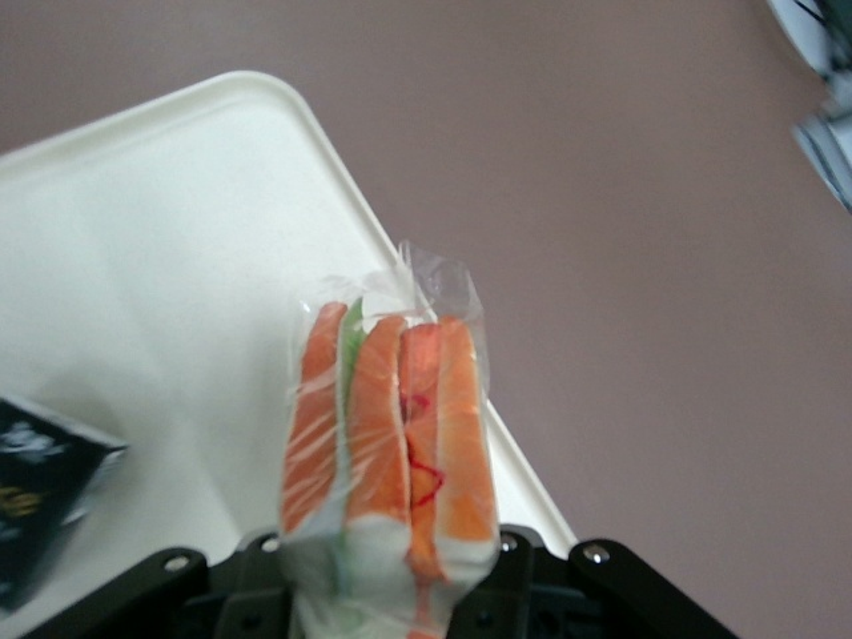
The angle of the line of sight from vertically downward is 16 deg.
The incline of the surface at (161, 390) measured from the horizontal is 0 deg.
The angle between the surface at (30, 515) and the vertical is 83 deg.
